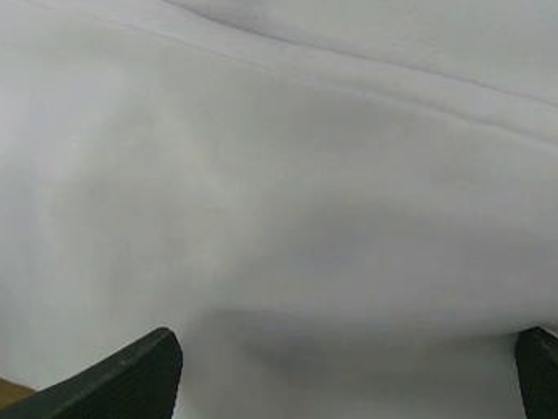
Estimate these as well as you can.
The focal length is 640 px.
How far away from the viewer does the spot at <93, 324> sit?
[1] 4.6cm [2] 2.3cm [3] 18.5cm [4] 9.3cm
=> [3]
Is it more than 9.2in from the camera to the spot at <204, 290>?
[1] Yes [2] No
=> [2]
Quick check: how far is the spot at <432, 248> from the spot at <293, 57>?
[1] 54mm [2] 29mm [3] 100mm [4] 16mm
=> [1]
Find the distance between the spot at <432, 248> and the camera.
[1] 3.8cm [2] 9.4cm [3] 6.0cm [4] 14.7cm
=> [4]
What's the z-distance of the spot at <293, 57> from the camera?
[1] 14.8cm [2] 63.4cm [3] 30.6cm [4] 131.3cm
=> [1]
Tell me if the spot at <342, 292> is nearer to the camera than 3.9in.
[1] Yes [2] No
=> [2]
